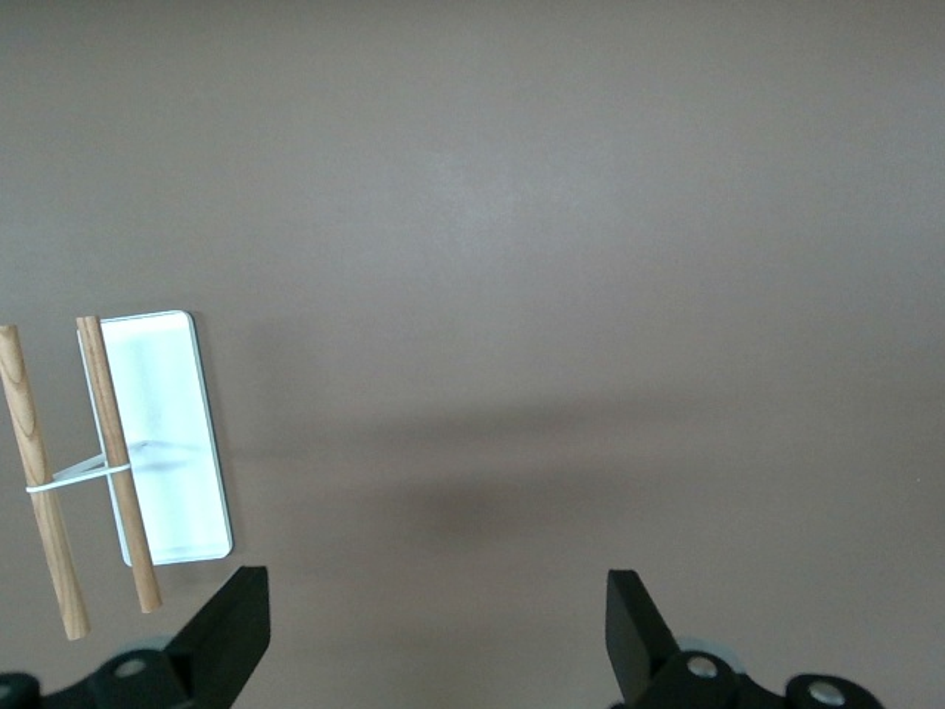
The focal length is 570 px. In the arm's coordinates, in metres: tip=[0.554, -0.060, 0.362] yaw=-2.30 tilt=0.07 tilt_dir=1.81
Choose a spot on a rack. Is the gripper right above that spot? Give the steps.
Rack: at (118, 458)
Going straight down, the gripper lands at: (481, 372)
Gap right in the image ≈ -0.272 m
Gap up in the image ≈ -0.043 m
Image right, in the arm's axes = (cos(yaw), sin(yaw)) = (cos(-2.30), sin(-2.30)) = (-0.666, -0.746)
Image up, in the arm's axes = (-sin(yaw), cos(yaw)) = (0.746, -0.666)
Move = gap right × image right + gap up × image up = -0.272 × (-0.666, -0.746) + (-0.043) × (0.746, -0.666) = (0.149, 0.232) m
Target = tip + move = (0.554, -0.060) + (0.149, 0.232) = (0.703, 0.172) m
Length of the move = √(0.149² + 0.232²) = 0.276 m
Lined up (within 0.02 m)? 0.276 ≥ 0.02, so no
